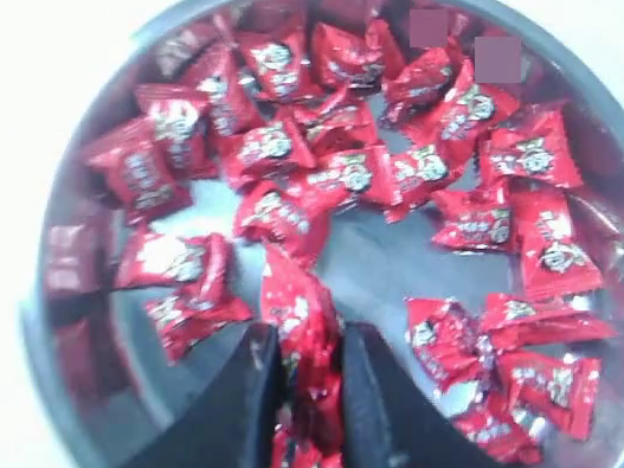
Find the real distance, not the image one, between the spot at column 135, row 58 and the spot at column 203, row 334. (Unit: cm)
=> That's roughly 10.9 cm.
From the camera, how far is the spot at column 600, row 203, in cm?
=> Roughly 23.1 cm.
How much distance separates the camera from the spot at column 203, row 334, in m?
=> About 0.233 m from the camera.
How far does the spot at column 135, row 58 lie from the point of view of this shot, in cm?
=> Roughly 21.8 cm.
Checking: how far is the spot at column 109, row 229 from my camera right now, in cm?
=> Roughly 23.6 cm from the viewpoint.
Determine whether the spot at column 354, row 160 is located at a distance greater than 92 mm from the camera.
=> yes
